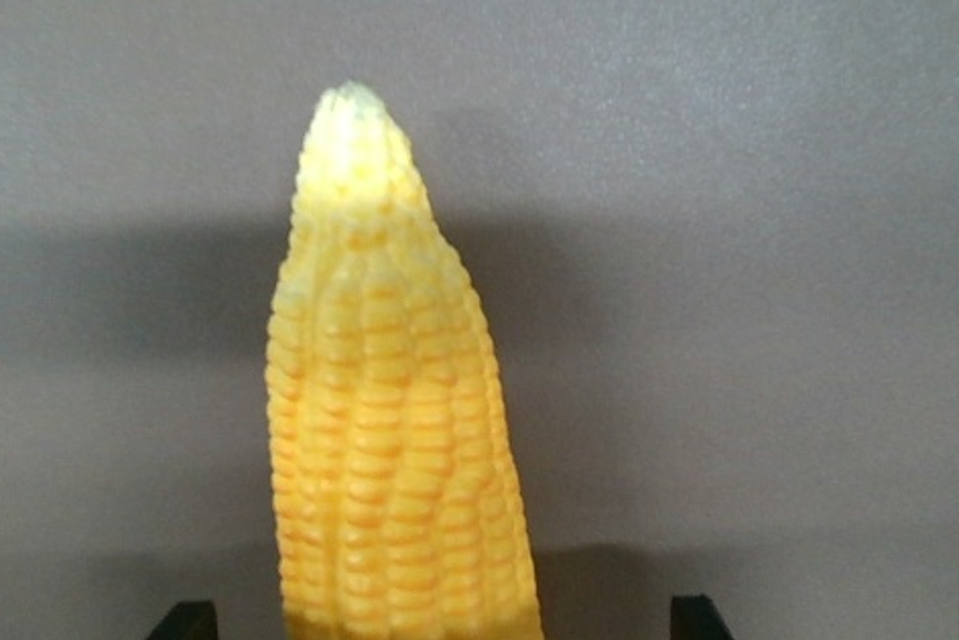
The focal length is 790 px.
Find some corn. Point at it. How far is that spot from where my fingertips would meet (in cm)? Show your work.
Where the fingertips would meet: at (446, 612), depth ≈ 16.4 cm
Corn: at (409, 602), depth ≈ 13.6 cm
Forward = object depth - fingertip depth = 13.6 - 16.4 = -2.8 cm
Right of the fingertips ≈ -0.5 cm
Down from the fingertips ≈ -1.2 cm
Straight-line distance = √(forward² + right² + down²) = √((-2.8)² + (-0.5)² + (-1.2)²) = 3.1 cm
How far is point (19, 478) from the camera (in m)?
0.17
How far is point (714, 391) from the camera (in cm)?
16.1
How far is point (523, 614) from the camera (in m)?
0.15
